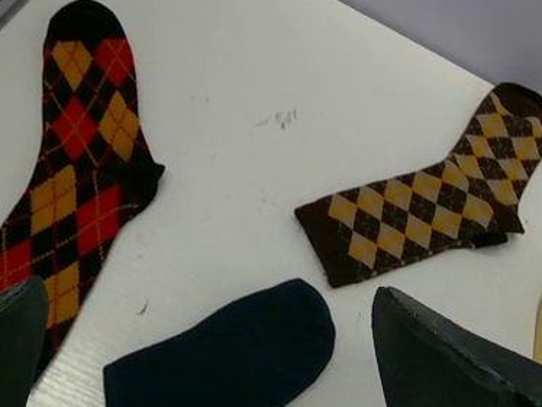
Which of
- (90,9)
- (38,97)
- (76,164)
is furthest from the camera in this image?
(90,9)

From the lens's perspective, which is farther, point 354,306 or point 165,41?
point 165,41

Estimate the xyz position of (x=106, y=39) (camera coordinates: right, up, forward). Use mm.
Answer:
(-138, 137, 472)

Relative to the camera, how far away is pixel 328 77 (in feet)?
1.80

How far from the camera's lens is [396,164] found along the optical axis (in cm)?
52.4

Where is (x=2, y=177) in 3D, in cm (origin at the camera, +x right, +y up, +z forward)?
(-20.0, 2.0, 40.9)

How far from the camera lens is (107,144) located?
434 mm

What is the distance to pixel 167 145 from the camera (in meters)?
0.46

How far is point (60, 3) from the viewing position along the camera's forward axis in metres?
0.50

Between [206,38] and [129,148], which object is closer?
[129,148]

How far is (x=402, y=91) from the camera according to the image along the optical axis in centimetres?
56.8

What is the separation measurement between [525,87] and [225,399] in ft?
1.46

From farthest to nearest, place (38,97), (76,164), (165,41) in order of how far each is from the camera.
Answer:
(165,41)
(38,97)
(76,164)

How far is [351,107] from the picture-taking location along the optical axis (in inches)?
21.24

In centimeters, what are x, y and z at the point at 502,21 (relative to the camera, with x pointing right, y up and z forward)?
(21.8, 17.3, 55.9)

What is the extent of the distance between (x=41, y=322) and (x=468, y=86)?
0.55m

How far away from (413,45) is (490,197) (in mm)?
185

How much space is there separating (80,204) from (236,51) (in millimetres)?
216

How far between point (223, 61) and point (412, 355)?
1.442 ft

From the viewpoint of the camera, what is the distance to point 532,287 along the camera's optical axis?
509 mm

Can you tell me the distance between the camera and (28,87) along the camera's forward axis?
1.474ft

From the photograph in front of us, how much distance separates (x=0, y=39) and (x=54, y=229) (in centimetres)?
18.3

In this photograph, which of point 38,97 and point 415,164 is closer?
point 38,97
